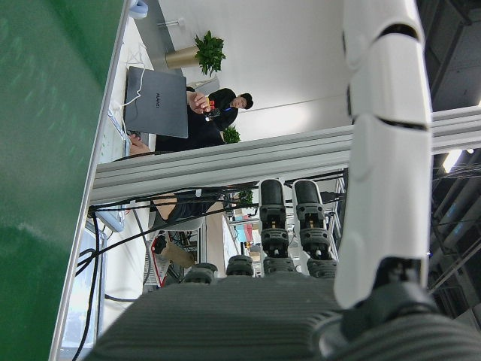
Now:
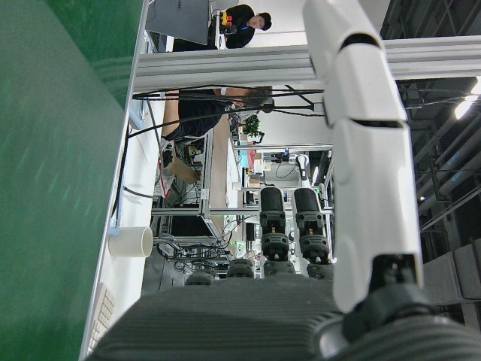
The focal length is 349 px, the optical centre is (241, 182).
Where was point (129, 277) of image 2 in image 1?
out of view
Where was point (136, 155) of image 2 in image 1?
[121, 257]
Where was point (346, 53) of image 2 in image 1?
moved
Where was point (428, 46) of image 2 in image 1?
hidden
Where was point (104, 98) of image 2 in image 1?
[41, 246]
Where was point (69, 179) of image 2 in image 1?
out of view
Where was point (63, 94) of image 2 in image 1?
out of view
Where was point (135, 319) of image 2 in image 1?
on the gripper
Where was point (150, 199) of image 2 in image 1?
hidden
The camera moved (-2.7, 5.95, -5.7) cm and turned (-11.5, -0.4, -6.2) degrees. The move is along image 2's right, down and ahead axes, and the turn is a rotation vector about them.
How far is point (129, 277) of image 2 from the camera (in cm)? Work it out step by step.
Match in image 1: out of view, so can't triangulate
Estimated depth ~ 109.2 cm
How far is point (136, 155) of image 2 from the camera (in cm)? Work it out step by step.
Match in image 1: (121, 257)
Lens distortion: small
Without the rotation = (121, 257) rotated by (11.5, 0.4, 6.2) degrees = (122, 173)
Disparity in y = 173 - 155 = 18 px
Pixels from centre = 173 - 182 = -9 px
Depth = (focal length * move down - pixels from centre * move ahead) / disparity = (349 * 5.95 - (-9) * (-5.7)) / 18 = (2076.55 - 51.3) / 18 = 2025.25 / 18 = 112.5 cm
